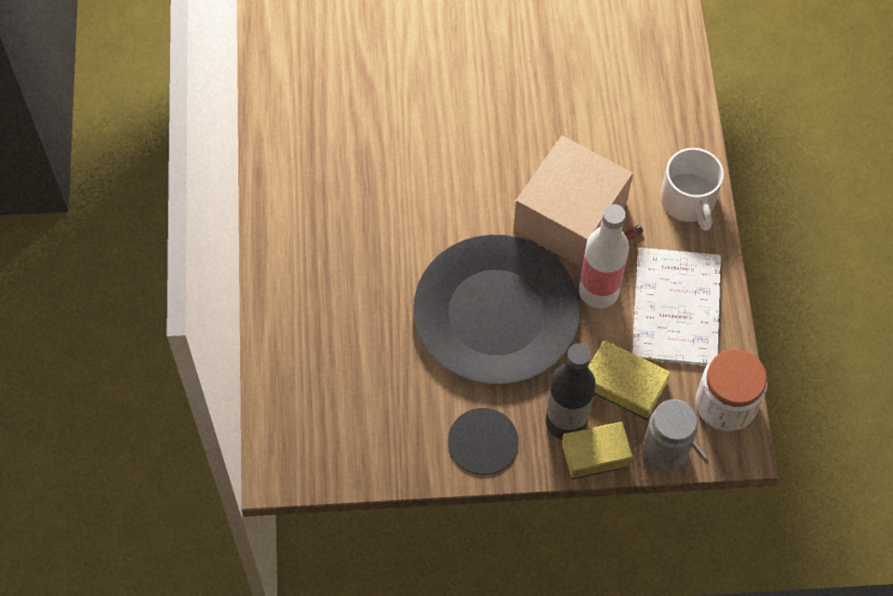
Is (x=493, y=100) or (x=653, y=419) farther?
(x=493, y=100)

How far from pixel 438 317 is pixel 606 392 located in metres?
0.27

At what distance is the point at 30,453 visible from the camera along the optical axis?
3.03 meters

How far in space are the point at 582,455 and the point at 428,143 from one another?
57.5cm

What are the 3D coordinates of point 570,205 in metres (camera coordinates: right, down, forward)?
(0.182, -0.135, 2.453)

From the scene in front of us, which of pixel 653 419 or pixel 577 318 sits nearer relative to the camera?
pixel 653 419

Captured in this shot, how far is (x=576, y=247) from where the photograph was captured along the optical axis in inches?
97.10

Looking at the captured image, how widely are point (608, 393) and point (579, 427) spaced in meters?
0.07

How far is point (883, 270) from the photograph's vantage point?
3215 millimetres

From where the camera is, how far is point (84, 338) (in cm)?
313.7

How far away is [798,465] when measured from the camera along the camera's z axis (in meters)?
3.04

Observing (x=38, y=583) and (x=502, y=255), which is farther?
(x=38, y=583)

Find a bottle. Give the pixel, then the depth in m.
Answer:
(605, 260), 2.351 m

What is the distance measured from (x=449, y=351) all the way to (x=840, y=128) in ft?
4.20

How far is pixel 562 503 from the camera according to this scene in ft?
9.84

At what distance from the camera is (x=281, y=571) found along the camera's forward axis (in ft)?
9.64

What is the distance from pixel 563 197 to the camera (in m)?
2.46

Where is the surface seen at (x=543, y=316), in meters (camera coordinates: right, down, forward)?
(0.143, 0.027, 2.469)
